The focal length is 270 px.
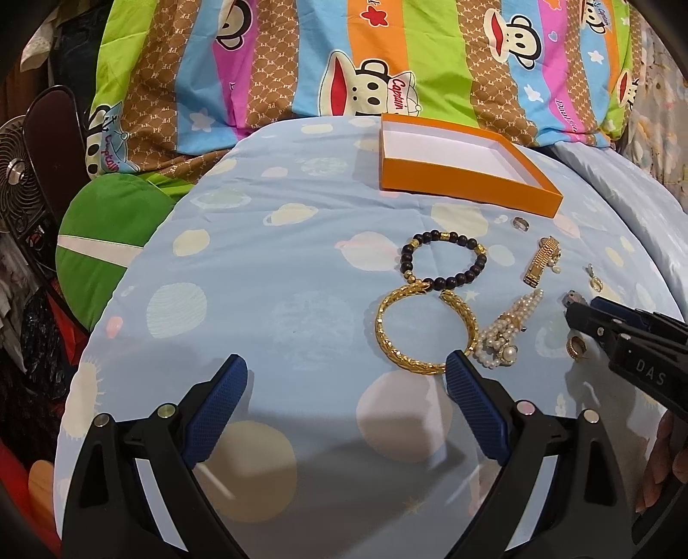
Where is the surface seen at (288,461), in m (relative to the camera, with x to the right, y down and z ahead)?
(-0.025, 0.082, 0.098)

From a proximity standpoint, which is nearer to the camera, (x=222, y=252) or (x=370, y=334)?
(x=370, y=334)

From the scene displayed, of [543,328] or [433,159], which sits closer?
[543,328]

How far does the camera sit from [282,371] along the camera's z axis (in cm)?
12.8

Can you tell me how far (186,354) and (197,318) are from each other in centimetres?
2.5

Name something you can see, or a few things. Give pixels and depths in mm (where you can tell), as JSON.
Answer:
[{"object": "dark bead bracelet", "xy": [443, 260]}, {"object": "gold bangle", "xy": [424, 333]}, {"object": "green cushion", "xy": [108, 241]}, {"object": "empty orange box", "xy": [465, 181], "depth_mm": 223}, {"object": "small fan", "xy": [17, 181]}, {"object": "gold ring", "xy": [576, 347]}]

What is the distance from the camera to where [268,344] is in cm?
13.8

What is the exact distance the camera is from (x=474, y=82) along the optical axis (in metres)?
0.419

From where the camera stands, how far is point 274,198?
0.234m

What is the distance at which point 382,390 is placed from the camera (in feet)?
0.399

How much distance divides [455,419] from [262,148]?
371mm

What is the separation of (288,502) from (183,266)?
0.569 feet

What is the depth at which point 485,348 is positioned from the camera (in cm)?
13.1

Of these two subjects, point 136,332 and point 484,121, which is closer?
point 136,332

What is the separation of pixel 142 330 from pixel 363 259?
6.34 inches

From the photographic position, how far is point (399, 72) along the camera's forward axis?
42.9 centimetres

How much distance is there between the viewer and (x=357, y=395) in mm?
120

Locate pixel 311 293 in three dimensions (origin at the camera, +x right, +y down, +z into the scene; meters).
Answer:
(-0.020, 0.009, 0.161)
